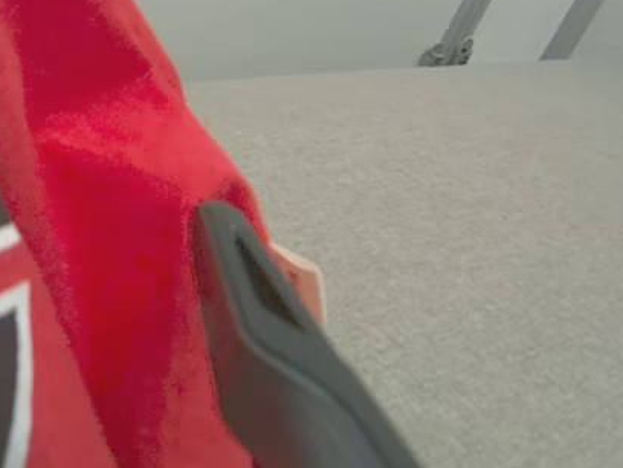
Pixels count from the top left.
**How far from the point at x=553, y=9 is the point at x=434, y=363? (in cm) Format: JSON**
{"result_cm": 97}

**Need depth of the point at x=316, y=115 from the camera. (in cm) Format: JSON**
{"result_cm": 45}

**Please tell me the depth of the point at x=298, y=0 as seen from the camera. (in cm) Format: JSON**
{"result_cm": 90}

